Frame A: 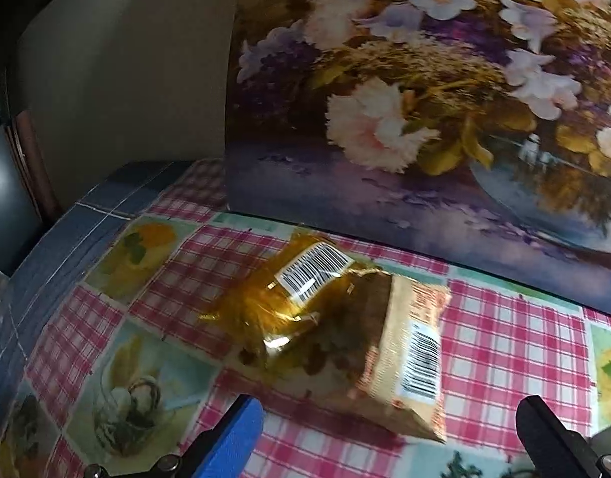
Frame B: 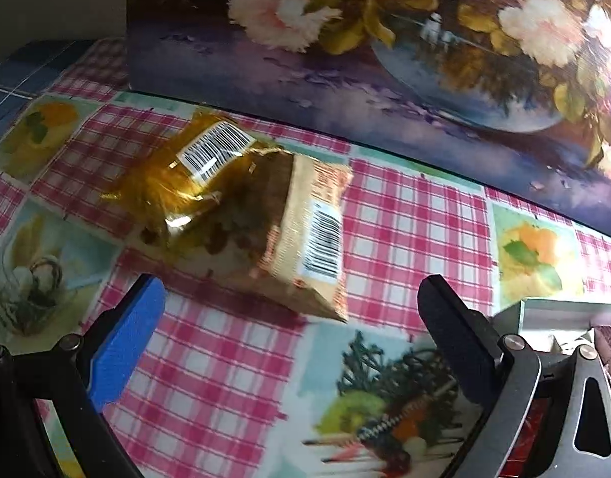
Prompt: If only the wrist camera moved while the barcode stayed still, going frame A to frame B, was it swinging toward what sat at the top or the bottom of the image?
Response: The bottom

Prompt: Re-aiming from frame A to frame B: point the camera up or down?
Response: Down

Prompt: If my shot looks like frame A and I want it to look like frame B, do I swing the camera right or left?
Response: Right

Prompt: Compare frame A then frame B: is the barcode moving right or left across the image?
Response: Left

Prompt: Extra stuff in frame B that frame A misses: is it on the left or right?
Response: Right

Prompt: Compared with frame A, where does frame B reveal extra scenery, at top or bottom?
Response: Bottom

